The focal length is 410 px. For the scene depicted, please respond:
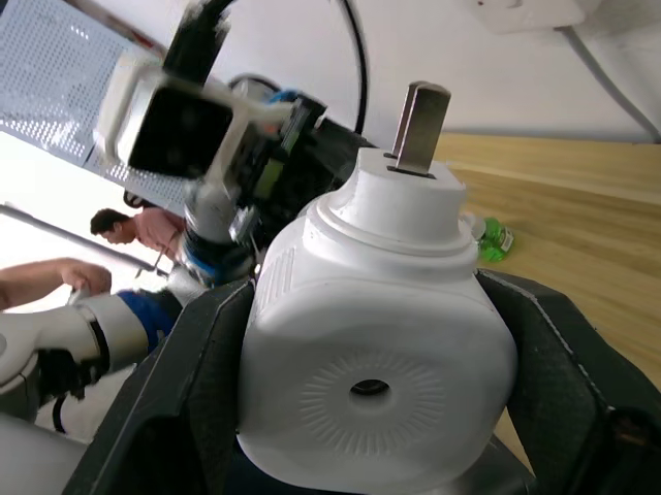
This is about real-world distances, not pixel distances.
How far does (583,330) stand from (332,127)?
16.2cm

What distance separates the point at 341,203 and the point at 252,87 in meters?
0.193

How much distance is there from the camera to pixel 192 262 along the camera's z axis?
1.105 feet

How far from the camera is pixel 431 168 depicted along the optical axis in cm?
8.6

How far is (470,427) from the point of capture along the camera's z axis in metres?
0.085

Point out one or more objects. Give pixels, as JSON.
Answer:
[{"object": "person", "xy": [125, 221]}]

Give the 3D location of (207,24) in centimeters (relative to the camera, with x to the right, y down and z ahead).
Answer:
(-5.0, -8.9, 16.2)

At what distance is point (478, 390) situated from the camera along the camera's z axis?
0.258 ft

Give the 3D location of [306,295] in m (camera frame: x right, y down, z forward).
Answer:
(-0.004, 0.009, 0.071)

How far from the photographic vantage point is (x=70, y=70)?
41.03 inches

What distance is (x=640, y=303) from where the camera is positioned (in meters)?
0.305

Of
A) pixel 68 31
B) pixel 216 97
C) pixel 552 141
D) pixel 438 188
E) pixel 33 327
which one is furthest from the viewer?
pixel 68 31

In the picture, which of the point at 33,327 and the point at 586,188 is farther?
the point at 586,188

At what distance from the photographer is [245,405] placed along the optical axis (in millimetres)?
81

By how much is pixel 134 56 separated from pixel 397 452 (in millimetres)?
166

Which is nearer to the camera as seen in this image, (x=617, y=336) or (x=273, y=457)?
(x=273, y=457)

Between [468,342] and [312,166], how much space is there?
0.144 metres

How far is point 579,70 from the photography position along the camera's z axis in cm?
33.0
